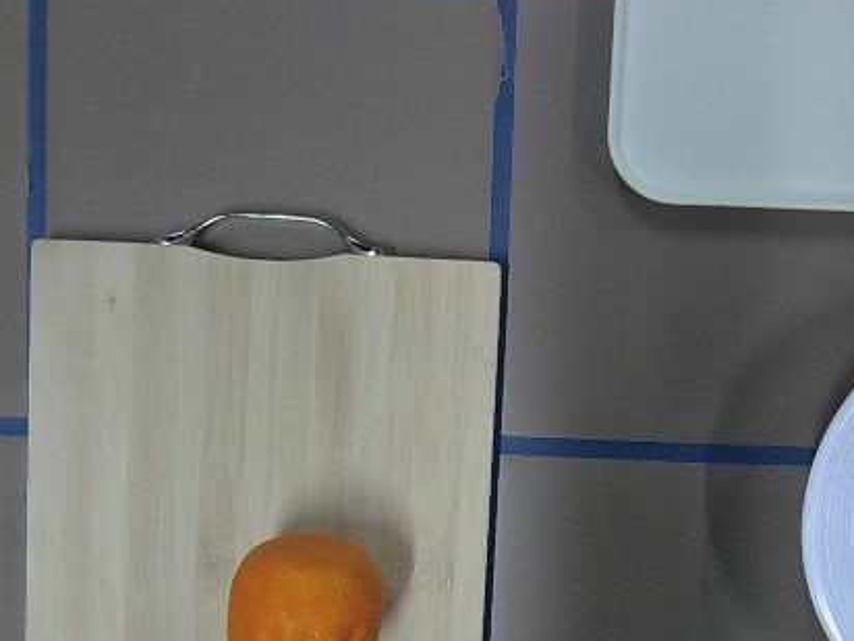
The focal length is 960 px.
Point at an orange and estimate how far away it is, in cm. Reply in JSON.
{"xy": [307, 590], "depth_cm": 43.3}
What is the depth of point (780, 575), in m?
0.507
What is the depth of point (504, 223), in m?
0.491
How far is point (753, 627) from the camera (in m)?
0.510
